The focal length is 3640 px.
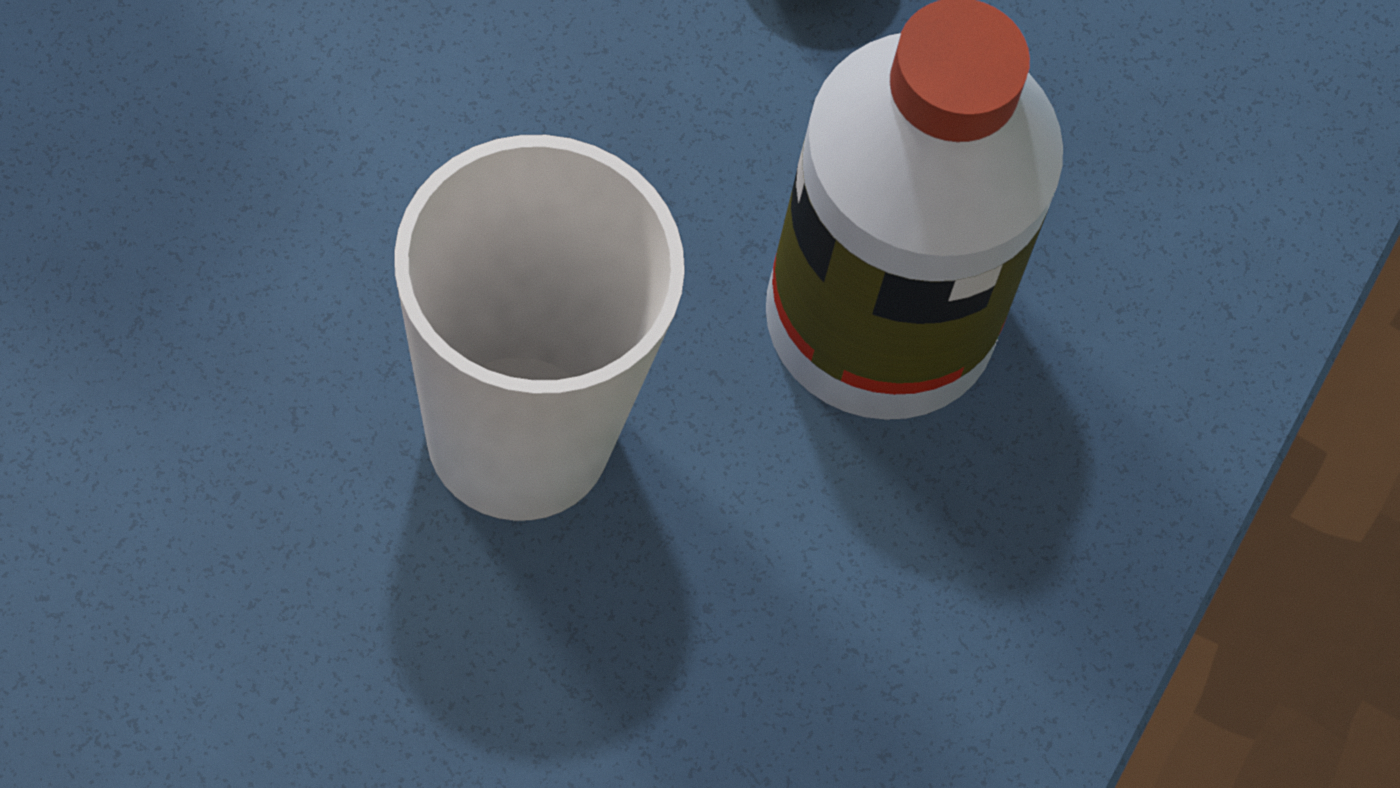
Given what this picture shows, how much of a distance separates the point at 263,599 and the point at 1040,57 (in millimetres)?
256

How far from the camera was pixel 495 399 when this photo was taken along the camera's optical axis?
0.818 meters

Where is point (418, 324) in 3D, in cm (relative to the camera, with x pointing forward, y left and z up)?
(81.4, 6.3, 1.6)

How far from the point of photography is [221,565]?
88.8 centimetres

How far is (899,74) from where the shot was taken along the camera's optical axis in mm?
816

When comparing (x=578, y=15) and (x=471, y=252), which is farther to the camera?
(x=578, y=15)

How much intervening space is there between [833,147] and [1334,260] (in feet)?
0.579

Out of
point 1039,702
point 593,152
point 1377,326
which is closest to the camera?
point 593,152

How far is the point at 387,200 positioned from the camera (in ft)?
3.066

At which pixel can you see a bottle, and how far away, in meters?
[913, 213], 0.835 meters

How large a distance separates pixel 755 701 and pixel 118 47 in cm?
24.0

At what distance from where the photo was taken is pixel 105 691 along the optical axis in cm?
87.1

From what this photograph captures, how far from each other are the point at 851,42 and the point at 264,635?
0.227m

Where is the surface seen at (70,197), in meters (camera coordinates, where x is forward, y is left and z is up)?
(0.926, 0.160, 0.050)

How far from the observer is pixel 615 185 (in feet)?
2.755

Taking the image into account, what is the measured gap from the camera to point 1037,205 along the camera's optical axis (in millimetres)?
845

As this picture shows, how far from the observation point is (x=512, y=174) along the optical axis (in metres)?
0.844

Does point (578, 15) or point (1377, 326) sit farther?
point (1377, 326)
